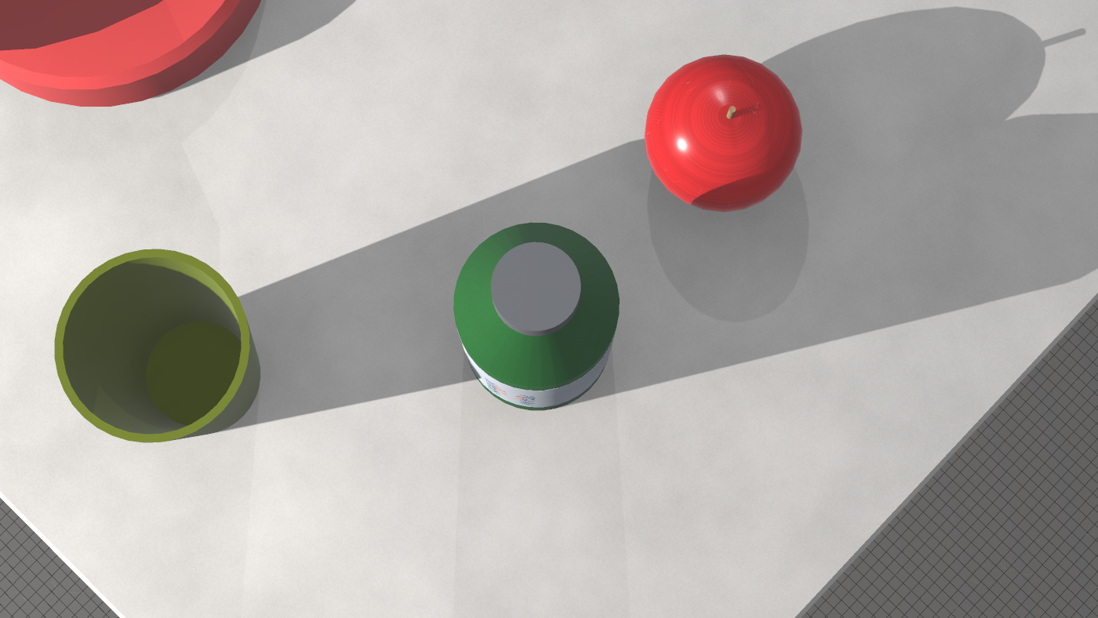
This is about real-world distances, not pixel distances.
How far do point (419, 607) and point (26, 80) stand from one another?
25.8cm

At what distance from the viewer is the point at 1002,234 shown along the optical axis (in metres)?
0.776

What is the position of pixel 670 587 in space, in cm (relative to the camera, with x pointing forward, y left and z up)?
(75.6, -4.8, -10.9)

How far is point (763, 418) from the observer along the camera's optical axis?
0.765 meters

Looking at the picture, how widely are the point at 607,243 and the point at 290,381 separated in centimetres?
13.9

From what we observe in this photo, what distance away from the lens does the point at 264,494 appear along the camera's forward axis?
29.96 inches

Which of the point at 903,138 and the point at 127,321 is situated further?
the point at 903,138

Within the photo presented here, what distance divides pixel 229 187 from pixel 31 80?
0.287 ft

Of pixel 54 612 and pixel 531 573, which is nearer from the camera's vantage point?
pixel 531 573

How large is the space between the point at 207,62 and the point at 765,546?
0.970 ft

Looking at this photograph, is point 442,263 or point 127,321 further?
point 442,263

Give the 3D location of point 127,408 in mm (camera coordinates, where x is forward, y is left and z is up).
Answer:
(718, 158, -37)

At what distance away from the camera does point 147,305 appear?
28.68 inches

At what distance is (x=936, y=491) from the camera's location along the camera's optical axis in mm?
1645

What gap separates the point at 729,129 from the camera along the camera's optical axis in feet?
2.377

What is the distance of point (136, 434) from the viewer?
669 mm

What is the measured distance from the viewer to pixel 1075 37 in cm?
78.8
